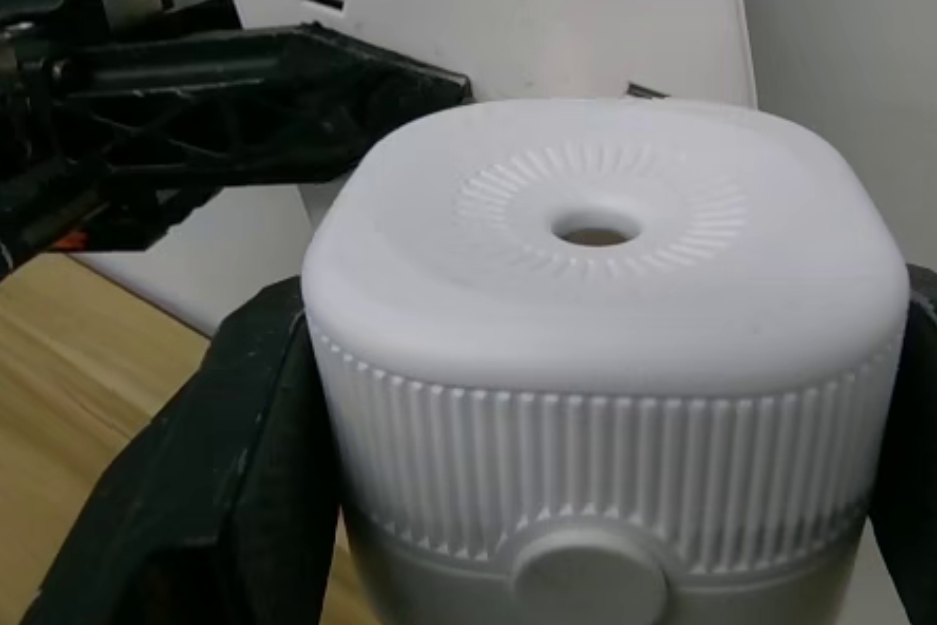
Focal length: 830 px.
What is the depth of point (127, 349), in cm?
48.8
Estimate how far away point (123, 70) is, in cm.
14.9
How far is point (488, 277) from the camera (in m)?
0.072
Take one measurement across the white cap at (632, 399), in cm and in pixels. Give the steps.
Physical size ≈ 4.9 cm
Opposite edges: (328, 399), (887, 399)
Size in pixels = 887 − 328 = 559 px
